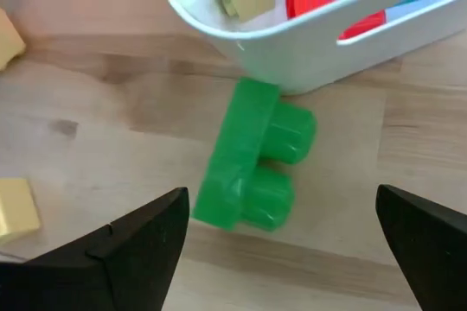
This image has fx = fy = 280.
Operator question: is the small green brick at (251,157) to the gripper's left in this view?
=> yes
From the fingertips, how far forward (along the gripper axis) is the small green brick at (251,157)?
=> 0.017 m
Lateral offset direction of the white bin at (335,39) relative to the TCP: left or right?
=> right
